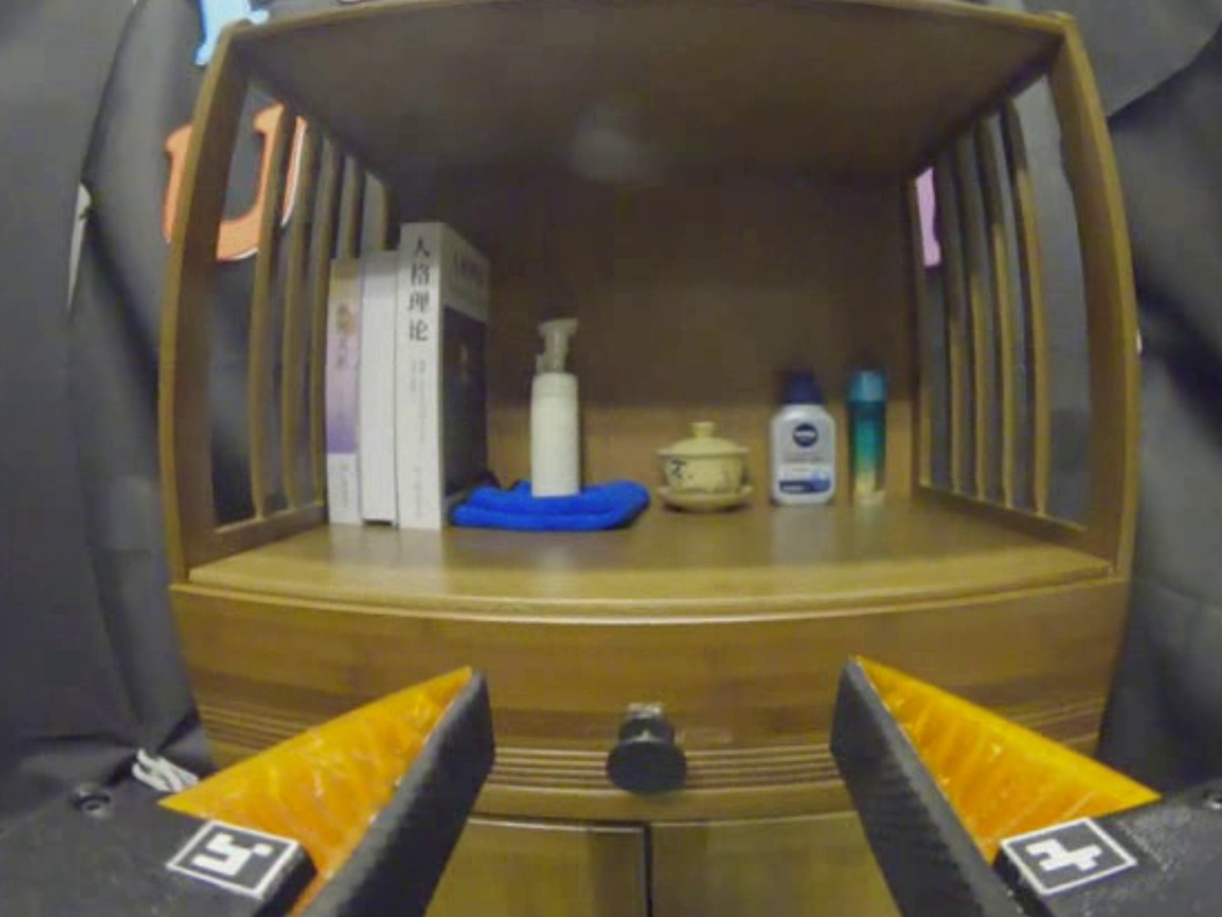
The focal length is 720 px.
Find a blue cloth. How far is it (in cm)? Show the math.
Pixel: (497, 508)
Opposite edges: (452, 509), (644, 505)
Apparent size = √((644 − 452)² + (509 − 505)²) = 192 px
True size ≈ 15.2 cm
Depth = focal length × true size ÷ apparent size = 720 × 15.2 ÷ 192 = 57.0 cm
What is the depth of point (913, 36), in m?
0.403
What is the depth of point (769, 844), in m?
0.301
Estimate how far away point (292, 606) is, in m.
0.317
